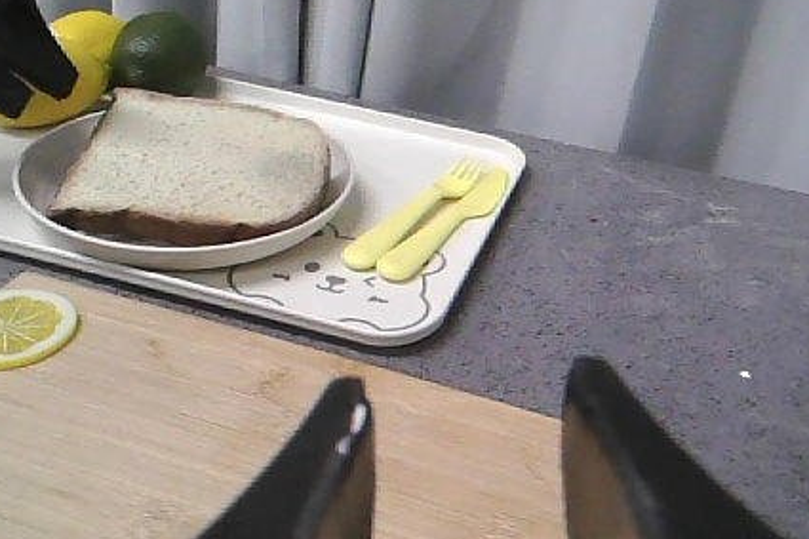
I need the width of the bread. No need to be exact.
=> I'd put it at 0.14 m.
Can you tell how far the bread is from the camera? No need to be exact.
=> About 0.53 m.
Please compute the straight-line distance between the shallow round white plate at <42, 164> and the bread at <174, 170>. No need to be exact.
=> approx 0.10 m
